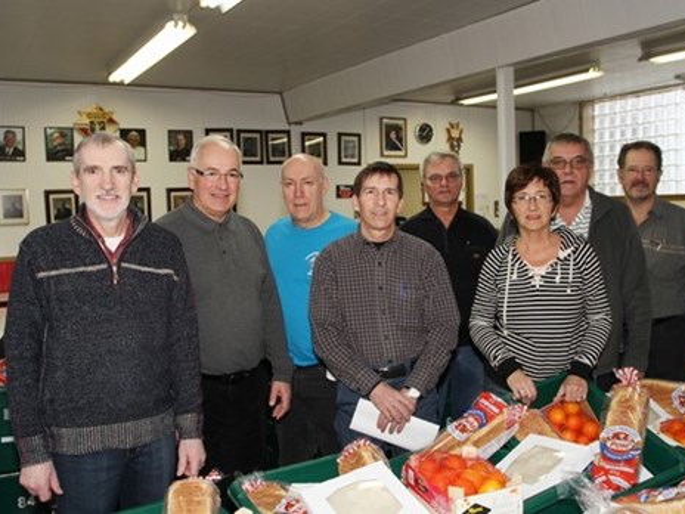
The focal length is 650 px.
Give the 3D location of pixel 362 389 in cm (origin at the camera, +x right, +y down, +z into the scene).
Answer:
(7, 44, 217)

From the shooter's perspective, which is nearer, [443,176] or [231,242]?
[231,242]

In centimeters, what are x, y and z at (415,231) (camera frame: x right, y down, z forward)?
(35, -12, 308)

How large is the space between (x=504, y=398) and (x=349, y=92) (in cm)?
720

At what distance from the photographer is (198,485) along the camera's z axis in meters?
1.34

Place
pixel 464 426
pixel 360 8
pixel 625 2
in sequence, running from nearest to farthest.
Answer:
pixel 464 426
pixel 625 2
pixel 360 8

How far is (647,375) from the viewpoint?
3.12 metres

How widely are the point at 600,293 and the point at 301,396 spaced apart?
132 centimetres

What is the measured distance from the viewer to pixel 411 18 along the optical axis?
6202 mm

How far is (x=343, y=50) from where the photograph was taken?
7440 millimetres

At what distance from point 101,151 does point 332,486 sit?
1.17m

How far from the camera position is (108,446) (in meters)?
1.86

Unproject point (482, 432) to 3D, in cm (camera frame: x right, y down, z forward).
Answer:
(32, 41, 150)

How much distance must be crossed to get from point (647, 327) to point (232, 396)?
162 centimetres

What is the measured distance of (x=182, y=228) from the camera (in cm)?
245

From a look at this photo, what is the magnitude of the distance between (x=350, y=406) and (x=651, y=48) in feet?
22.2

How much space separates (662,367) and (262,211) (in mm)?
7788

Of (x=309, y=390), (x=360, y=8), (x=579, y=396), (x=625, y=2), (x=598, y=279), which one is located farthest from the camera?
(x=360, y=8)

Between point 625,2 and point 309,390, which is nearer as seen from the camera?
point 309,390

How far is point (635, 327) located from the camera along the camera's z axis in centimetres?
247

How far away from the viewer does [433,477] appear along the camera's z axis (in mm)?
1267

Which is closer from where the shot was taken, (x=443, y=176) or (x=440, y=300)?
(x=440, y=300)

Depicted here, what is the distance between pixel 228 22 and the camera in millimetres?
6113
